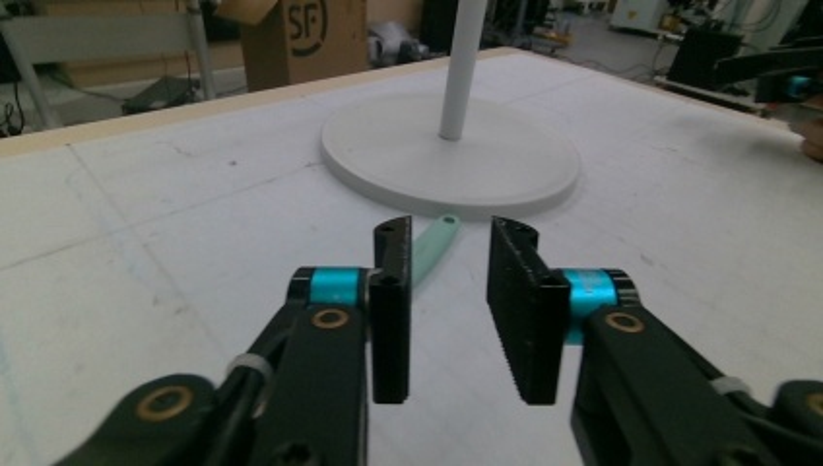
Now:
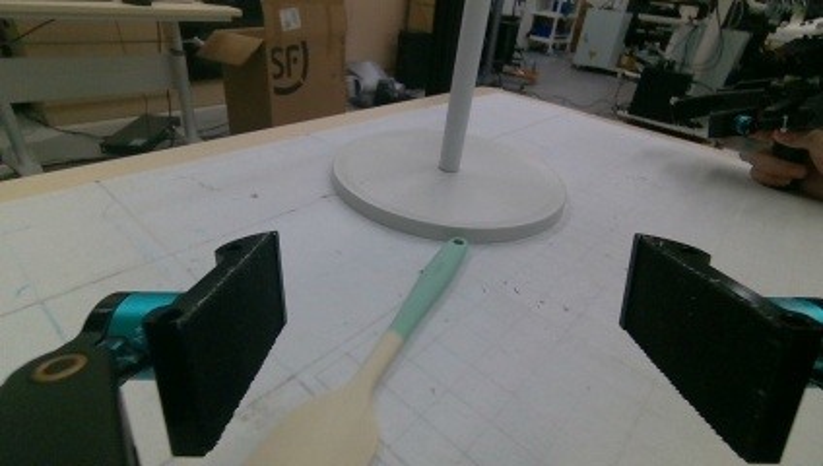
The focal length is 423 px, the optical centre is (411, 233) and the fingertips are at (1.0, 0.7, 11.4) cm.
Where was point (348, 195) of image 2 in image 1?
[333, 164]
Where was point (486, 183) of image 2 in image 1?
[489, 153]
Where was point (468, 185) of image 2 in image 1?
[469, 155]
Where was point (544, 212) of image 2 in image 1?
[552, 188]
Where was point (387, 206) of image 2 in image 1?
[373, 178]
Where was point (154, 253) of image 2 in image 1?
[112, 225]
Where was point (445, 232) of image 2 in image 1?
[436, 208]
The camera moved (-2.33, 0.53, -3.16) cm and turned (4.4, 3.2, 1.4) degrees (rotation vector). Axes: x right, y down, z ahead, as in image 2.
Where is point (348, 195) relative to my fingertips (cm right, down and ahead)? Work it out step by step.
Same point in image 1: (333, 164)
Lens distortion: small
With the camera's turn undone = (333, 164) rotated by (-4.4, -3.2, -1.4) degrees = (308, 199)
Parallax in x = 308 - 348 = -40 px
Pixels from centre = 308 - 411 = -103 px
Depth = (focal length * move right - pixels from centre * move ahead) / parallax = (423 * (-2.33) - (-103) * (-3.16)) / (-40) = (-985.59 - 325.48) / (-40) = -1311.07 / (-40) = 32.8 cm
Right of the camera = (x - centre x) * depth / focal length = (348 - 411) * 32.8 / 423 = -4.9 cm
Down from the camera = (y - centre y) * depth / focal length = (195 - 233) * 32.8 / 423 = -2.9 cm
From the fingertips = (right, down, depth) - fingertips = (-4.9, -2.9, 32.8) - (1.0, 0.7, 11.4) = (-5.9, -3.6, 21.4) cm
Between the fingers? no
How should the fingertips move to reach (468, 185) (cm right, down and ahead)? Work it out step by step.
Same point in image 1: (469, 155)
Lens distortion: small
With the camera's turn undone = (469, 155) rotated by (-4.4, -3.2, -1.4) degrees = (443, 187)
Parallax in x = 443 - 468 = -25 px
Pixels from centre = 443 - 411 = 32 px
Depth = (focal length * move right - pixels from centre * move ahead) / parallax = (423 * (-2.33) - 32 * (-3.16)) / (-25) = (-985.59 - (-101.12)) / (-25) = -884.47 / (-25) = 35.4 cm
Right of the camera = (x - centre x) * depth / focal length = (468 - 411) * 35.4 / 423 = 4.8 cm
Down from the camera = (y - centre y) * depth / focal length = (185 - 233) * 35.4 / 423 = -4.0 cm
From the fingertips = (right, down, depth) - fingertips = (4.8, -4.0, 35.4) - (1.0, 0.7, 11.4) = (3.8, -4.7, 24.0) cm
Between the fingers? no
